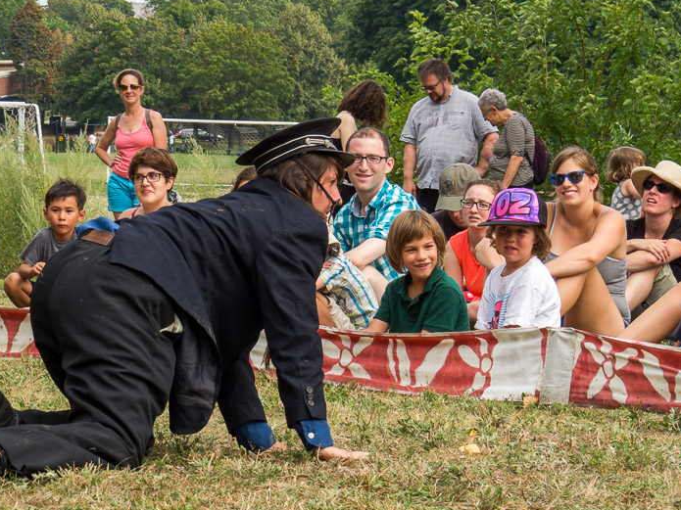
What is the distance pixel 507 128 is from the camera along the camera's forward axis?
9.19m

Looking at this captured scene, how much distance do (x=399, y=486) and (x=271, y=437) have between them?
0.78 m

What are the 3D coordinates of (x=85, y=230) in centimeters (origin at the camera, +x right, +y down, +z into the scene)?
(-101, -10, 387)

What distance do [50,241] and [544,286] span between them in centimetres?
425

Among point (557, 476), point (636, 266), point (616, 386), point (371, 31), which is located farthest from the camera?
point (371, 31)

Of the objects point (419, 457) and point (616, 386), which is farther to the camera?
point (616, 386)

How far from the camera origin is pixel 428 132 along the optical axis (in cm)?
945

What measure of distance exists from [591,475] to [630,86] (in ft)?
22.8

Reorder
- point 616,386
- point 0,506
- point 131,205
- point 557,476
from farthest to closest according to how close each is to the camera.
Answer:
point 131,205
point 616,386
point 557,476
point 0,506

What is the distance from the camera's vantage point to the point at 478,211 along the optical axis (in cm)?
680

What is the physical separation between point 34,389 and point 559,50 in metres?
7.15

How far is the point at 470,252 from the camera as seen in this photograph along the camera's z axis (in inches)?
273

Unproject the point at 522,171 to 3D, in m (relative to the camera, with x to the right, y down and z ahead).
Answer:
(1.75, -0.80, 9.32)

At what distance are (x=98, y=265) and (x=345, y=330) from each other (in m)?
2.69

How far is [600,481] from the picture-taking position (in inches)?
152

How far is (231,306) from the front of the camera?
12.7 ft

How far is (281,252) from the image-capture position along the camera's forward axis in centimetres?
378

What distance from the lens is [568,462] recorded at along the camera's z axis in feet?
13.5

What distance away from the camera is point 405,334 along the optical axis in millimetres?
5767

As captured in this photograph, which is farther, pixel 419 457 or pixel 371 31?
pixel 371 31

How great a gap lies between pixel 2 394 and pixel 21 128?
29.8 ft

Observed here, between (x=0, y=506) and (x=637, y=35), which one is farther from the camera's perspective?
(x=637, y=35)

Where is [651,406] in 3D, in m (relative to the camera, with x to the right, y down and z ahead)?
(1.69, 0.82, 5.24)
